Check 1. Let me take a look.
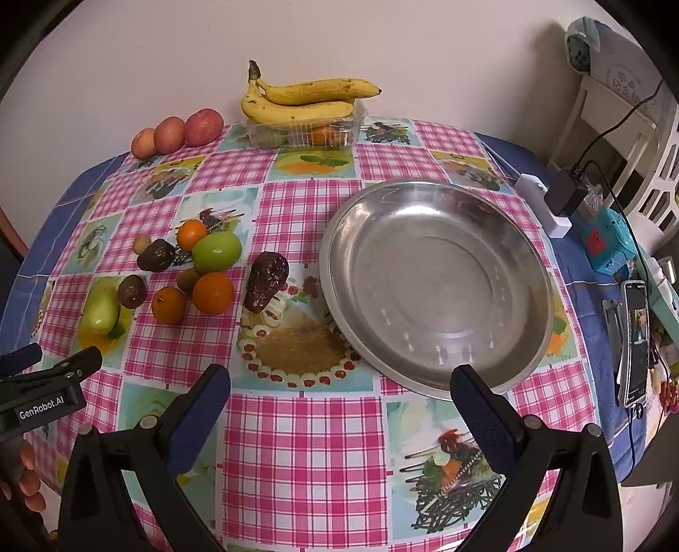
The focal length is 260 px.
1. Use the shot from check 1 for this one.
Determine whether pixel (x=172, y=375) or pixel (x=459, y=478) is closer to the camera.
Pixel (x=459, y=478).
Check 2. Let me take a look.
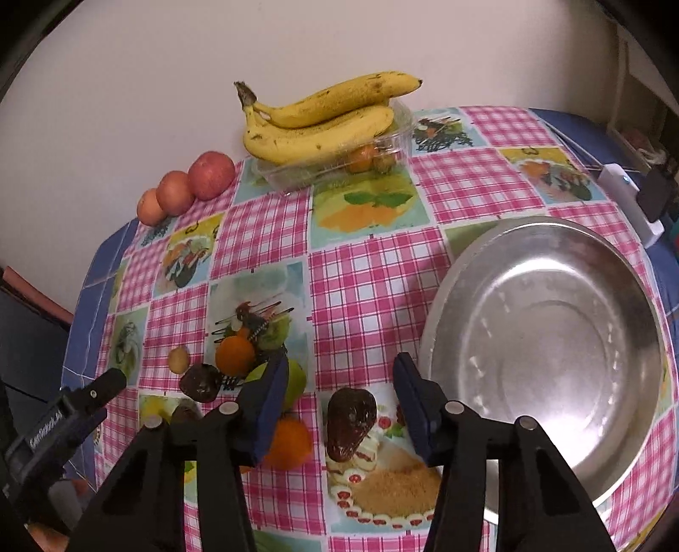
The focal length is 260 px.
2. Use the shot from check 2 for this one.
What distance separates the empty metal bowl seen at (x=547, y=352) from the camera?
14.8 centimetres.
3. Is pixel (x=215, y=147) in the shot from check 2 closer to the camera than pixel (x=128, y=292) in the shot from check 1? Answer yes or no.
No.
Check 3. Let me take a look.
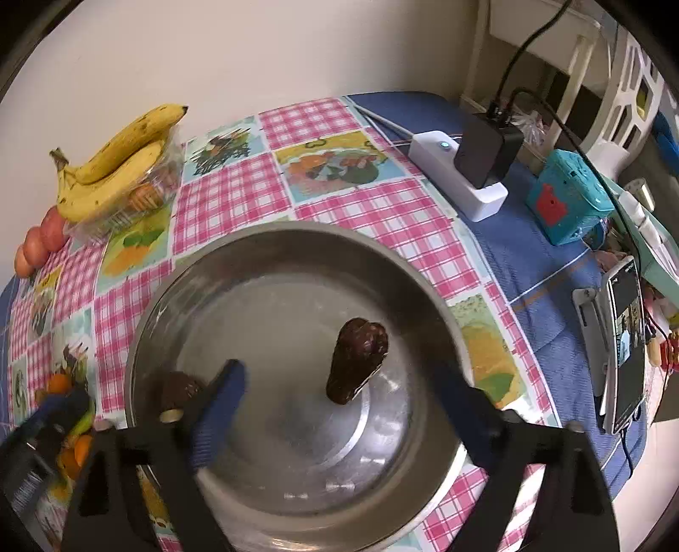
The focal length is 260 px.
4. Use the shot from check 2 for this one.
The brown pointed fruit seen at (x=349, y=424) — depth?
15.1 centimetres.
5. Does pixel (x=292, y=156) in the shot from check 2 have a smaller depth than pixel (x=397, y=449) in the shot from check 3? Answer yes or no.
No.
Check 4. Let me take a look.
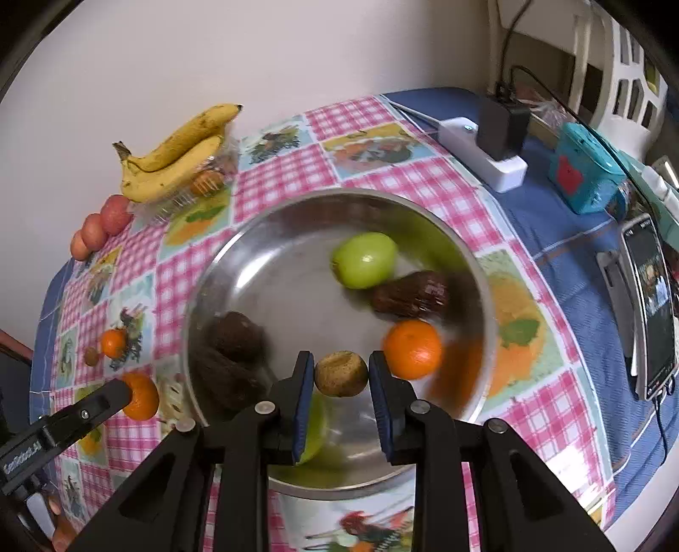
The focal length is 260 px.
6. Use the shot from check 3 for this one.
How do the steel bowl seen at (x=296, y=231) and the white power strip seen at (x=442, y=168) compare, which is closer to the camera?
The steel bowl.
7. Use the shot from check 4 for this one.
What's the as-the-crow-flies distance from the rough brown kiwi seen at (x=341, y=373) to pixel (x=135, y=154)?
54.2 centimetres.
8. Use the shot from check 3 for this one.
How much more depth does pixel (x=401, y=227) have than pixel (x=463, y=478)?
7.6 centimetres.
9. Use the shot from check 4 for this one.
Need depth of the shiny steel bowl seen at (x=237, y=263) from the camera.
22.2 centimetres.
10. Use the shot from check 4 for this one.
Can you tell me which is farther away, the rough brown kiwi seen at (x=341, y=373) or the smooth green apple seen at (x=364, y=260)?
The smooth green apple.
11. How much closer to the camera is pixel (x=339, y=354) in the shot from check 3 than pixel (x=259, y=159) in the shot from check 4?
18.2 centimetres.
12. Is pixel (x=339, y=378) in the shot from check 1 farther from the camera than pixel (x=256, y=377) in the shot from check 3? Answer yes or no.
Yes.
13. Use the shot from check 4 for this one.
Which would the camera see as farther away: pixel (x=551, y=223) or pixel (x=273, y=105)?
Pixel (x=273, y=105).
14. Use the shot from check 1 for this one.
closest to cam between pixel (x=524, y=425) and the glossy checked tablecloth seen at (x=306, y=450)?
Pixel (x=524, y=425).
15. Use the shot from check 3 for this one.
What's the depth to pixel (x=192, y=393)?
14.2 centimetres.
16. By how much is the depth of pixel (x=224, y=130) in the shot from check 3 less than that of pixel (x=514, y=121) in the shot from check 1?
8.3 centimetres.
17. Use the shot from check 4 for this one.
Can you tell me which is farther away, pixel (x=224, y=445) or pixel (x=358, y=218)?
Pixel (x=358, y=218).
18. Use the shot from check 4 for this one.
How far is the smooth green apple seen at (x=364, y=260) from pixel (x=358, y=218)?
5.8 centimetres.
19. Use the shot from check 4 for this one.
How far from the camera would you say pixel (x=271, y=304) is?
21.6 centimetres.
